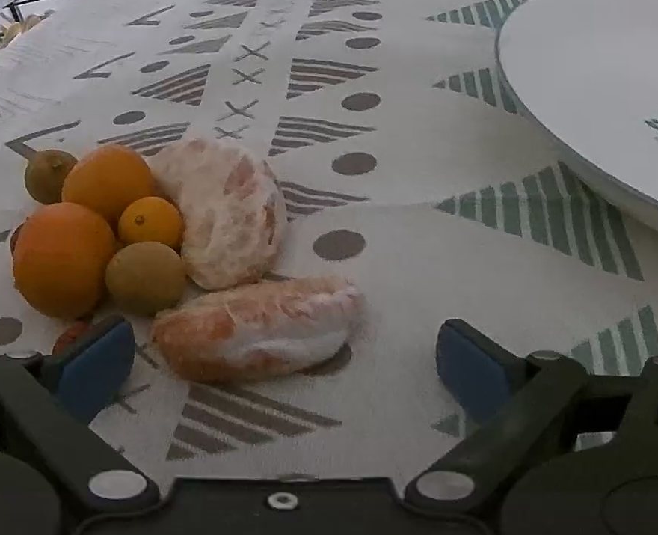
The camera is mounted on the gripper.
**How far off is the spot at pixel <537, 92> from whoever took this picture? (in inches) Just the number.**
8.2

**Looking at this photo, would you say the spot at pixel <564, 286> is nearer to the camera than the spot at pixel <237, 107>?**
yes

**I'd like the distance from the camera to the spot at pixel <221, 7>. (in inches) Just the number.**
15.0

**What's the distance between the spot at pixel <221, 7> and the spot at pixel <576, 132>? (in inches) Just the number.**
11.3

